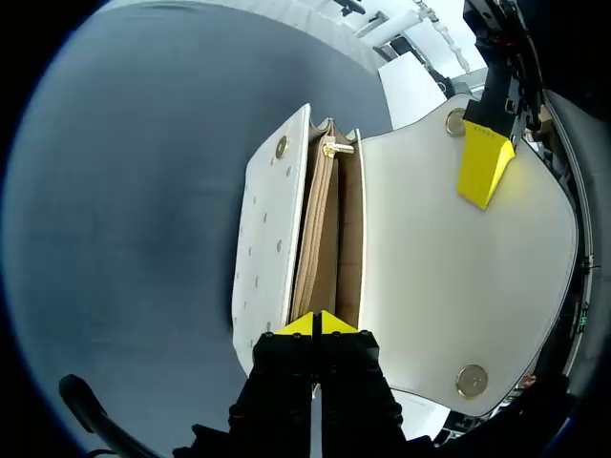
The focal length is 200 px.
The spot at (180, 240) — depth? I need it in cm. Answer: Its depth is about 17.1 centimeters.
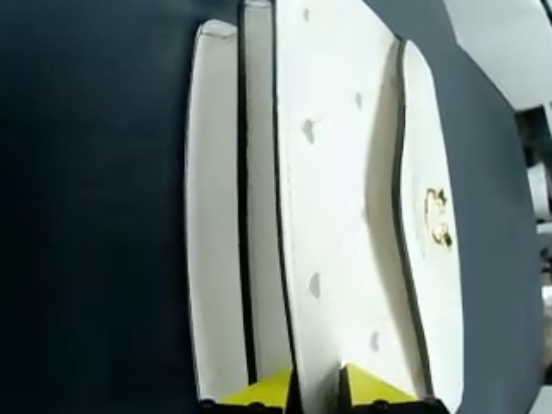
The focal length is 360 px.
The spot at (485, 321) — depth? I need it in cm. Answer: Its depth is about 32.1 centimeters.
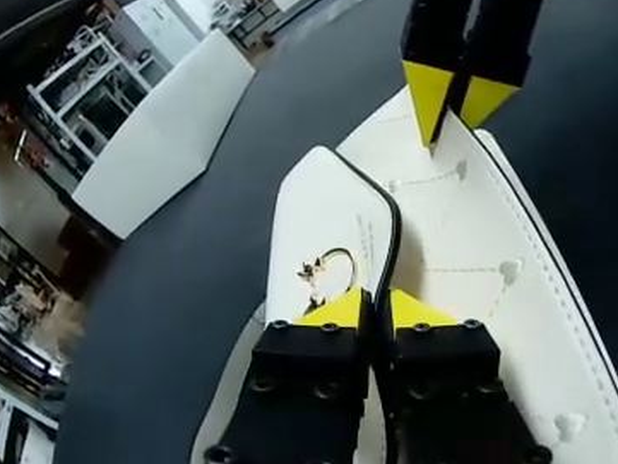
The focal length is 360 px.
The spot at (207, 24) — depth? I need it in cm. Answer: Its depth is about 499.7 centimeters.
